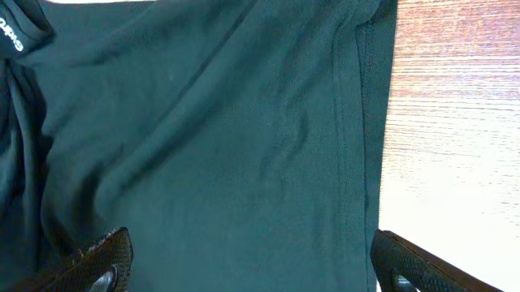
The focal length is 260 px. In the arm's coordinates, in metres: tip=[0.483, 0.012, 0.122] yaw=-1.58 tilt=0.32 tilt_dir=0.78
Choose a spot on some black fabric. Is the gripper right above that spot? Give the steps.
Black fabric: at (193, 109)
Going straight down, the gripper lands at: (294, 155)
Error right in the image ≈ -0.090 m
Error up in the image ≈ 0.036 m
Image right, in the arm's axes = (cos(yaw), sin(yaw)) = (cos(-1.58), sin(-1.58)) = (-0.009, -1.000)
Image up, in the arm's axes = (-sin(yaw), cos(yaw)) = (1.000, -0.009)
Move = error right · image right + error up · image up = -0.090 · (-0.009, -1.000) + 0.036 · (1.000, -0.009) = (0.037, 0.090) m
New position = tip + move = (0.483, 0.012) + (0.037, 0.090) = (0.520, 0.102) m
Distance to move = √(0.037² + 0.090²) = 0.097 m
Lined up (within 0.02 m)? 0.097 ≥ 0.02, so no
